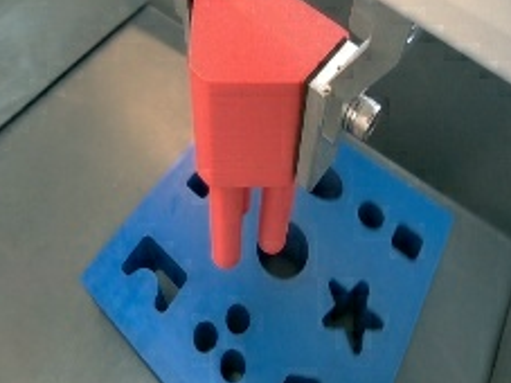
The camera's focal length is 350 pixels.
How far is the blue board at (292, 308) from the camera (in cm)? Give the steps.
Real size ≈ 24.2 cm
Edges: (111, 240), (405, 350)
Size in pixels = √((405 - 111)² + (350 - 240)²) = 314 px
Depth = focal length × real size / size in pixels = 350 × 24.2 / 314 = 27.0 cm
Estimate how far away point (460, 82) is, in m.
0.313
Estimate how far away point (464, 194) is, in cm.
35.7
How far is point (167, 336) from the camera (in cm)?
26.4
